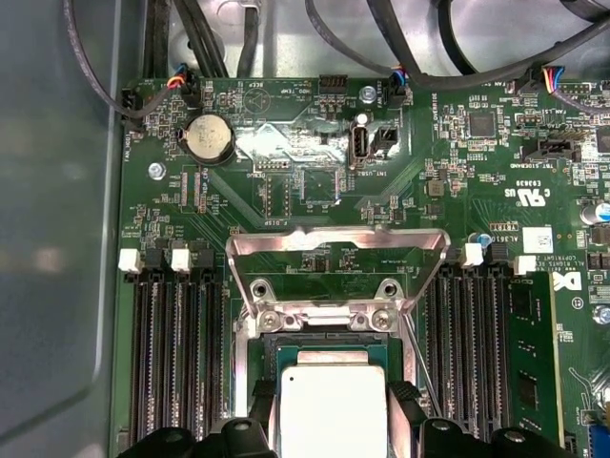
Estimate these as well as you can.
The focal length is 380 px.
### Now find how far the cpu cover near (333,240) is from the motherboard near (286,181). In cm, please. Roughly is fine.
I get 3 cm.

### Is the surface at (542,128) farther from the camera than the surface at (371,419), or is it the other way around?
The farther one is the surface at (542,128).

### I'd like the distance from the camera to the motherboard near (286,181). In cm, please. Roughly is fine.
17 cm or so.

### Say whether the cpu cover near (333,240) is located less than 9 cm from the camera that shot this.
No.

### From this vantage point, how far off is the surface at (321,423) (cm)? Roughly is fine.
The camera is 14 cm from the surface at (321,423).

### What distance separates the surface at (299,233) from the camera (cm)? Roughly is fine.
Depth: 16 cm.

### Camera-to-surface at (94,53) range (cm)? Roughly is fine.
Roughly 15 cm from the viewpoint.

